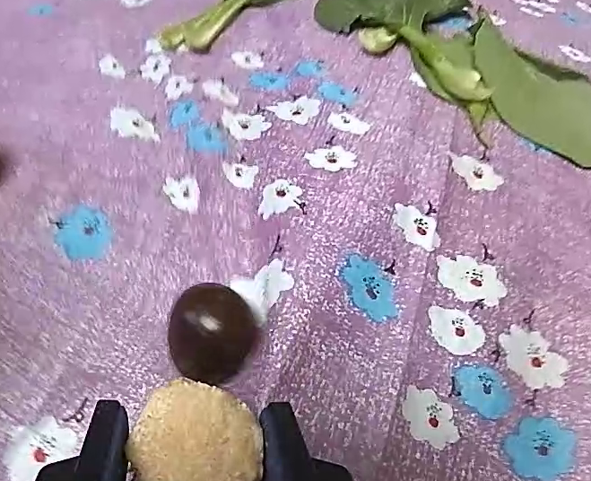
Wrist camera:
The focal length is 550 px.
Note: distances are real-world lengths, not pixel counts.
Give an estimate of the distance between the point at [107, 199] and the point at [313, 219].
Around 0.082 m.
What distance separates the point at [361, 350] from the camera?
Around 0.169 m.
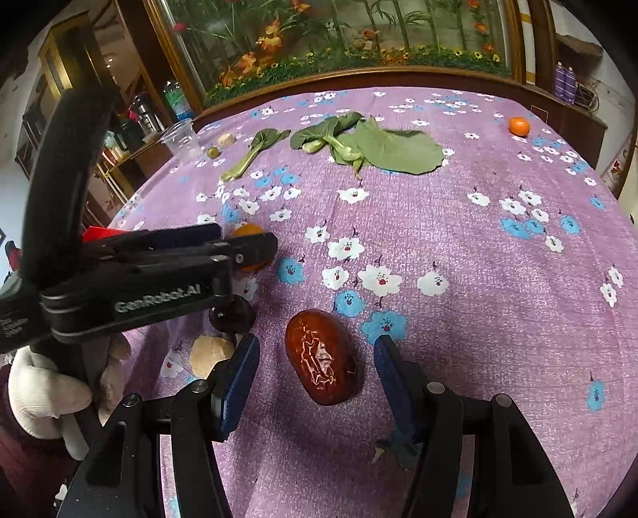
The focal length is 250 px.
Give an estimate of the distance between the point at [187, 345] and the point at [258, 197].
Around 0.165 m.
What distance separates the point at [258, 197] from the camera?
Around 0.247 m.
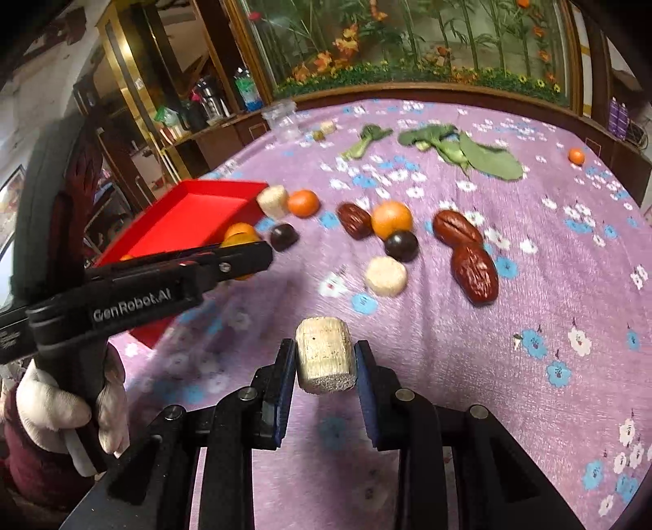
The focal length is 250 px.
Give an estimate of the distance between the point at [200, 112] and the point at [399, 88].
Around 1.312 m.
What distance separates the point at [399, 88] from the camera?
Around 0.920 m.
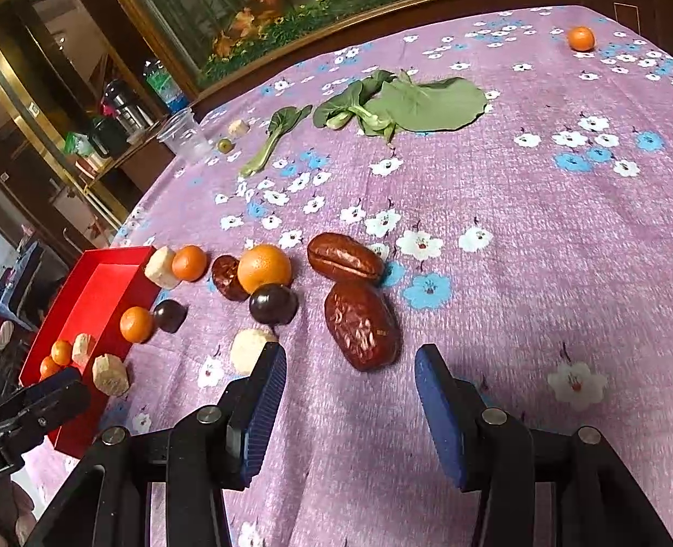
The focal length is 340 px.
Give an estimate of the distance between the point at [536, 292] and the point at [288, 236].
Around 0.183 m.
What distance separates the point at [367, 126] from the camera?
Around 0.316 m.
